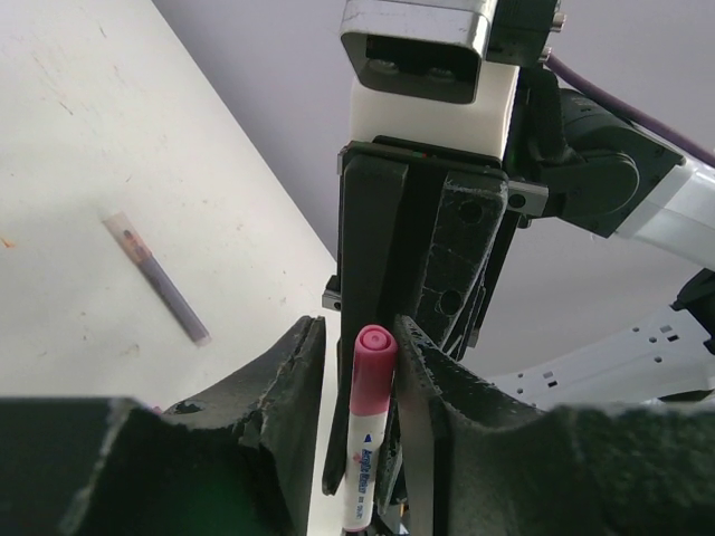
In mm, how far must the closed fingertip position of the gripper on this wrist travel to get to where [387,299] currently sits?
21

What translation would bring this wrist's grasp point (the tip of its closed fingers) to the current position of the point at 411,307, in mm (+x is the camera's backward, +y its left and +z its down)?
(-13, -20, -5)

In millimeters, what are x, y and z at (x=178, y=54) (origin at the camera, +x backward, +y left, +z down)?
(-566, 235, -285)

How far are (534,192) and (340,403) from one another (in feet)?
0.34

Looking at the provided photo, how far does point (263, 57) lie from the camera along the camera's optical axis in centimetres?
62.3

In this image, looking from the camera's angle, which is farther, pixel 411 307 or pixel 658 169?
pixel 658 169

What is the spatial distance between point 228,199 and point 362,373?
0.41 m

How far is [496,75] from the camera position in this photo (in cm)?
14.2

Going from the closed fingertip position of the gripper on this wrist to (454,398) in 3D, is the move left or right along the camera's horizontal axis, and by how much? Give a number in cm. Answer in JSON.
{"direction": "right", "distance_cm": 1.7}

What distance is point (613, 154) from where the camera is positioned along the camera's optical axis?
8.84 inches

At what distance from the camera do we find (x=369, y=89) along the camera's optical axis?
0.512 feet

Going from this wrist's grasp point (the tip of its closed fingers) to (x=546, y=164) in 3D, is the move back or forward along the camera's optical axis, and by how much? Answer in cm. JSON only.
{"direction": "forward", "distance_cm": 7.2}

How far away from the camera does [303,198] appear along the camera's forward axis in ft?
2.24

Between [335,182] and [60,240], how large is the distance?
43.6cm

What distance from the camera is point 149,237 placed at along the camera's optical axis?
13.99 inches

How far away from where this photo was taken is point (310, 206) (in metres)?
0.69

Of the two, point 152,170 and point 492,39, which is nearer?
point 492,39

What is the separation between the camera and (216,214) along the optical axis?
0.46 meters

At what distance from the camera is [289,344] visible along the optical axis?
0.370 ft

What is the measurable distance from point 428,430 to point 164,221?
0.37 metres

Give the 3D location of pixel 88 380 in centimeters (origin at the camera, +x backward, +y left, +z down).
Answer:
(-25.4, 15.7, 6.3)

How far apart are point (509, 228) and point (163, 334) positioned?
0.839 ft

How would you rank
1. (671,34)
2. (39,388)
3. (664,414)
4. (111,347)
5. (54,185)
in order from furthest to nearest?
(671,34)
(54,185)
(111,347)
(39,388)
(664,414)

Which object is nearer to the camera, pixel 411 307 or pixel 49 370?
pixel 411 307

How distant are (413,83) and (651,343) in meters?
0.35

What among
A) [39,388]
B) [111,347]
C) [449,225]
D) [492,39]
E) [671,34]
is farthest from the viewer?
[671,34]

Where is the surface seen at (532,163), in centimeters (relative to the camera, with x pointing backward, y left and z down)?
(-22.4, -9.0, -5.6)
